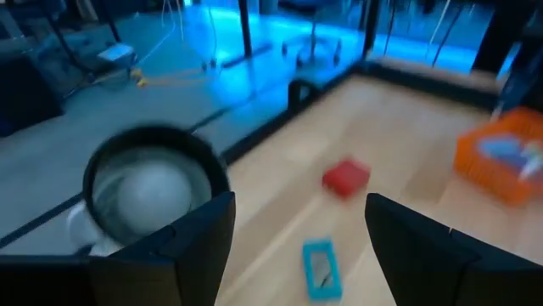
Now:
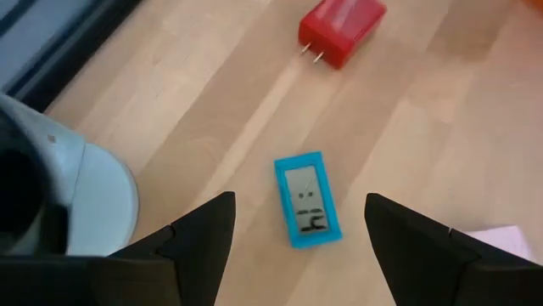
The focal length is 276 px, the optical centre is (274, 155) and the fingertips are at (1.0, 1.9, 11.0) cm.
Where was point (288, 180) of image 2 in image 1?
[311, 257]
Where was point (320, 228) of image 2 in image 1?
[329, 287]
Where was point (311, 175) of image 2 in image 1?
[325, 255]
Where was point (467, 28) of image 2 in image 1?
[426, 184]
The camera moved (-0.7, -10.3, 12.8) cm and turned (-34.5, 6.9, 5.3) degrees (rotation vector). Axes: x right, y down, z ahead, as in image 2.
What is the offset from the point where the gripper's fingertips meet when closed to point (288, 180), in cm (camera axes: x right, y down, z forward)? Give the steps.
In image 1: (311, 257)
Lens distortion: small
With the camera's turn undone = (311, 257) rotated by (34.5, -6.9, -5.3) degrees = (277, 83)
Parallax in y = 83 − 180 = -97 px
Pixels from centre = 83 − 155 = -72 px
Depth = (focal length × move down − pixels from centre × move ahead) / parallax = (276 × (-10.3) − (-72) × 12.8) / (-97) = (-2842.8 − (-921.6)) / (-97) = -1921.2 / (-97) = 19.8 cm
Right of the camera = (x − centre x) × depth / focal length = (288 − 274) × 19.8 / 276 = 1.0 cm
Down from the camera = (y − centre y) × depth / focal length = (180 − 155) × 19.8 / 276 = 1.8 cm
Offset = (right, down, depth) − fingertips = (1.0, 1.8, 19.8) − (1.0, 1.9, 11.0) = (0.0, -0.1, 8.8) cm
If I closed now, would that point be between the fingertips? no
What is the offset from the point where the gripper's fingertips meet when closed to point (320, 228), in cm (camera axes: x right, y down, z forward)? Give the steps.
In image 1: (329, 287)
Lens distortion: small
With the camera's turn undone = (329, 287) rotated by (34.5, -6.9, -5.3) degrees = (294, 107)
Parallax in y = 107 − 228 = -121 px
Pixels from centre = 107 − 155 = -48 px
Depth = (focal length × move down − pixels from centre × move ahead) / parallax = (276 × (-10.3) − (-48) × 12.8) / (-121) = (-2842.8 − (-614.4)) / (-121) = -2228.4 / (-121) = 18.4 cm
Right of the camera = (x − centre x) × depth / focal length = (320 − 274) × 18.4 / 276 = 3.1 cm
Down from the camera = (y − centre y) × depth / focal length = (228 − 155) × 18.4 / 276 = 4.9 cm
Offset = (right, down, depth) − fingertips = (3.1, 4.9, 18.4) − (1.0, 1.9, 11.0) = (2.1, 3.0, 7.4) cm
If I closed now, would that point be between the fingertips? no
